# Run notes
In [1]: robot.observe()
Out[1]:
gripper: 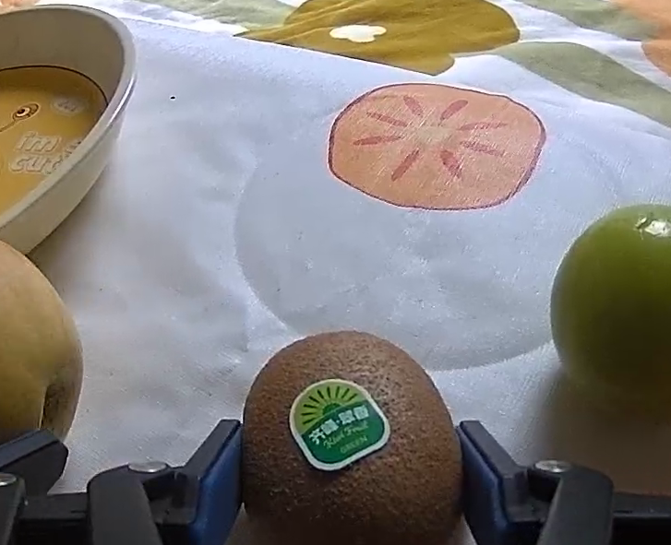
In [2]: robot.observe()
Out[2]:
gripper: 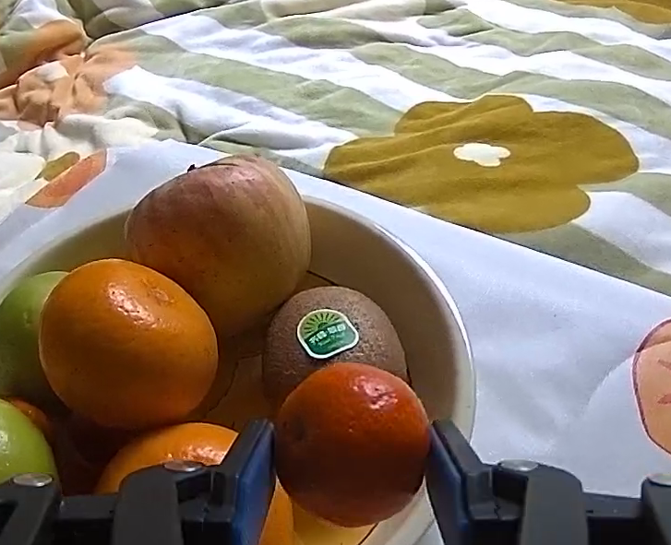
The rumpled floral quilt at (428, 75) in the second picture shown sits 79.9 centimeters from the camera.
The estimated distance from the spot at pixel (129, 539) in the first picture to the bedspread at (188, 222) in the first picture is 17.0 centimeters.
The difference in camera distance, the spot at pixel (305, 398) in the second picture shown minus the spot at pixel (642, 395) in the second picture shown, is -11.9 centimeters.
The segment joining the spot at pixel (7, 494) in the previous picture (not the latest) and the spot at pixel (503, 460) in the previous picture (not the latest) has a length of 8.0 centimeters.
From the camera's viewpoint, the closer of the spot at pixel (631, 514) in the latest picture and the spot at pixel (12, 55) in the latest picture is the spot at pixel (631, 514) in the latest picture.
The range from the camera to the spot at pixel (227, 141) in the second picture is 72.9 centimeters.
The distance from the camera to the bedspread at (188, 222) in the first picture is 23.6 centimeters.
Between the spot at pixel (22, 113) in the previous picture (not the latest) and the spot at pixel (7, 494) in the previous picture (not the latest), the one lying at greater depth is the spot at pixel (22, 113) in the previous picture (not the latest).
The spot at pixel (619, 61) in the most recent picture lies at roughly 77.6 centimeters from the camera.
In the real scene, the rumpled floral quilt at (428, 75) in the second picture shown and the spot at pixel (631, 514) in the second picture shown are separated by 76.7 centimeters, point to point.
